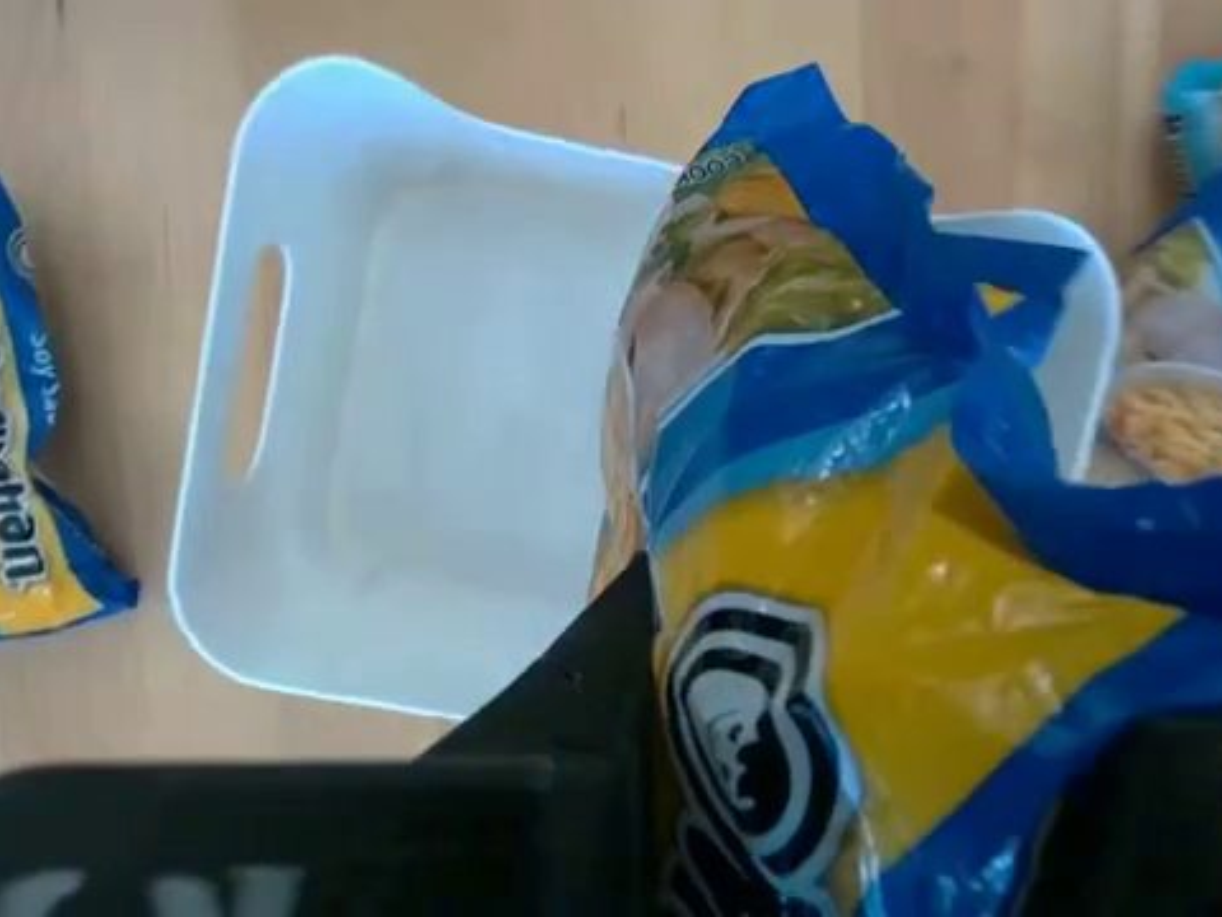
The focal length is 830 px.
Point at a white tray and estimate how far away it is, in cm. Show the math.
Pixel: (383, 561)
Opposite edges: (339, 698), (464, 115)
Apparent span = √((464 − 339)² + (698 − 115)²) = 596 px
Physical span ≈ 18.6 cm
Distance from the camera = focal length × physical span ÷ apparent span = 830 × 18.6 ÷ 596 = 25.9 cm
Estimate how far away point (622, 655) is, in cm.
7.6
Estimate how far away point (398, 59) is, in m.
0.248
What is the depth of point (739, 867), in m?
0.066
